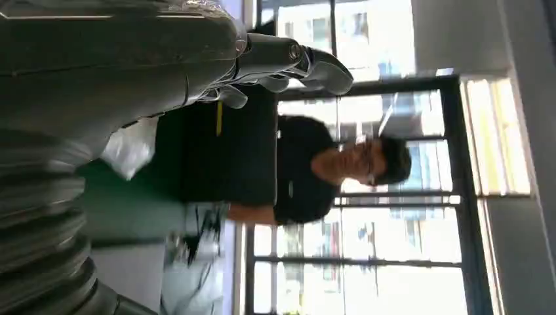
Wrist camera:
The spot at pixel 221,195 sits 24.1 inches from the camera.
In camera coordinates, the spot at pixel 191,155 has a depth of 25.0 inches.
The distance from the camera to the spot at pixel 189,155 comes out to 25.0 inches.
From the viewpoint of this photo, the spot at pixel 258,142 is 23.8 inches away.
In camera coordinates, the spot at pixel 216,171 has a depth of 24.3 inches.
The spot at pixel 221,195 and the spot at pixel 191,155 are 4.5 inches apart.
